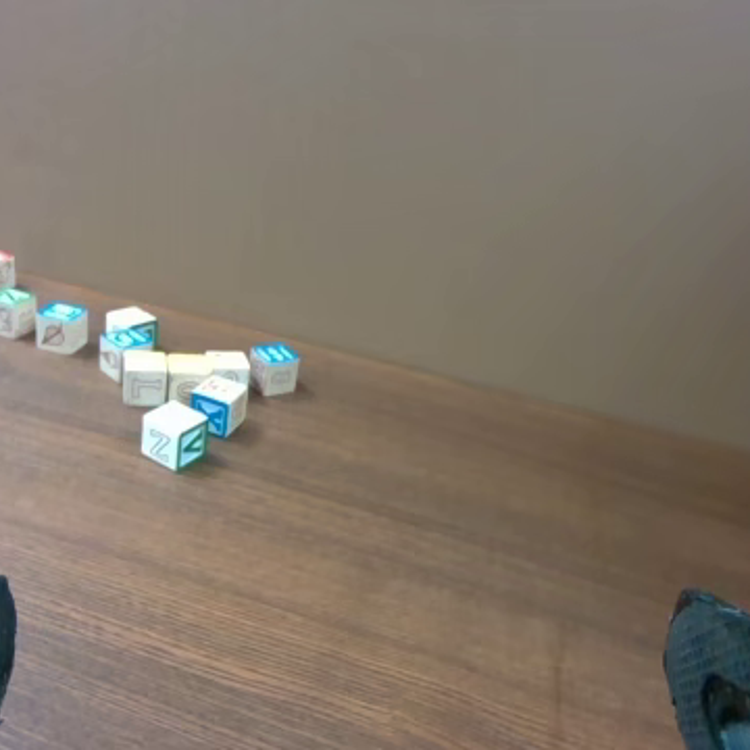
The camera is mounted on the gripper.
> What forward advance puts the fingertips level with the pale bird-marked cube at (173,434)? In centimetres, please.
29.3 cm
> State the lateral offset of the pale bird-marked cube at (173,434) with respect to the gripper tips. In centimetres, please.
left: 10.6 cm
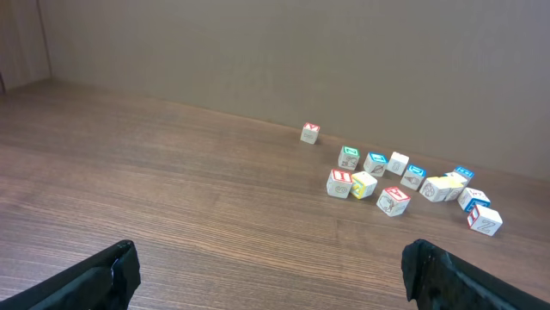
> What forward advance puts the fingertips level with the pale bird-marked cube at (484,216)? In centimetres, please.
25.8 cm
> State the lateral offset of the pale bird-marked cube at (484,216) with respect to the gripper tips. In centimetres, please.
right: 30.8 cm
